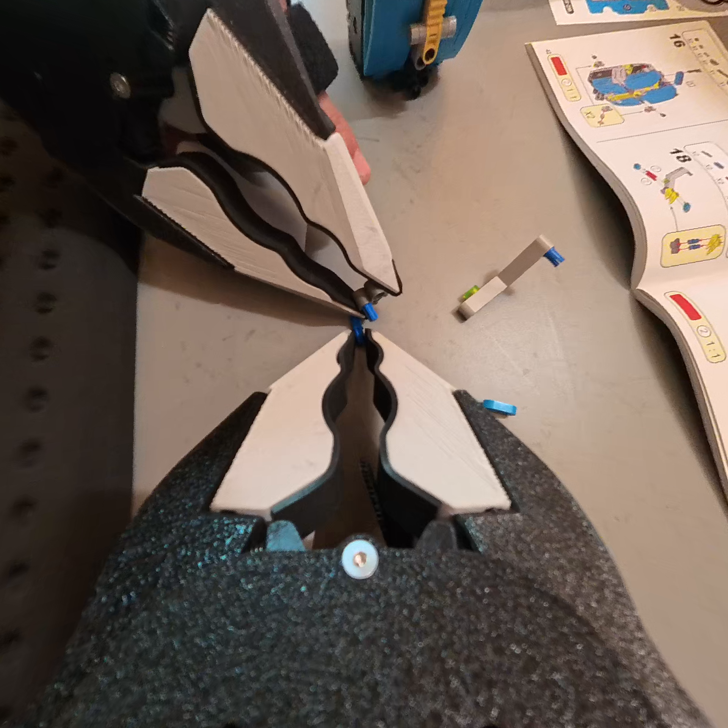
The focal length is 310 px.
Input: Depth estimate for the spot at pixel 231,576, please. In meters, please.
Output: 0.049 meters
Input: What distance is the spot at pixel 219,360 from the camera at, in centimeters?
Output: 15.1 centimeters
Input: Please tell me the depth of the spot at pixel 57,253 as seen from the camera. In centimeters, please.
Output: 14.0 centimeters
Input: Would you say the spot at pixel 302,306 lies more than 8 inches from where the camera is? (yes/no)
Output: no
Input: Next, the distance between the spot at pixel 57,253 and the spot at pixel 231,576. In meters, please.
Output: 0.172 meters
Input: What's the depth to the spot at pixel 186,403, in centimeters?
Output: 14.6 centimeters
